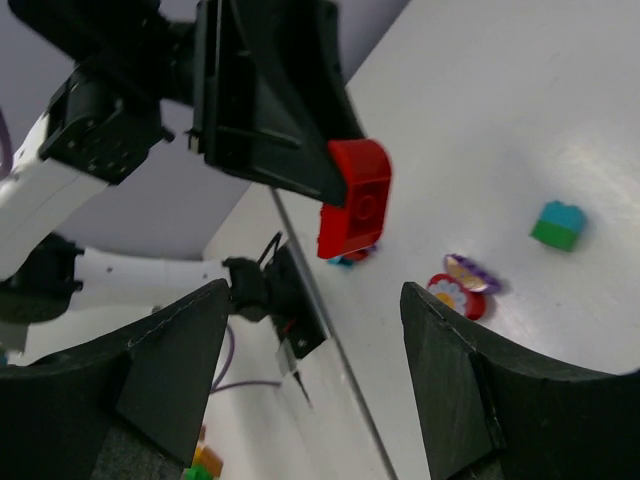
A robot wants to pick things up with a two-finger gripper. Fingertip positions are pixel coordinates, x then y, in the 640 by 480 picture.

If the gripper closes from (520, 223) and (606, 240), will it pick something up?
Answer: Yes

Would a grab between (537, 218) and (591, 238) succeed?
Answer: Yes

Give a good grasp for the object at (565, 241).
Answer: [[548, 257], [578, 198]]

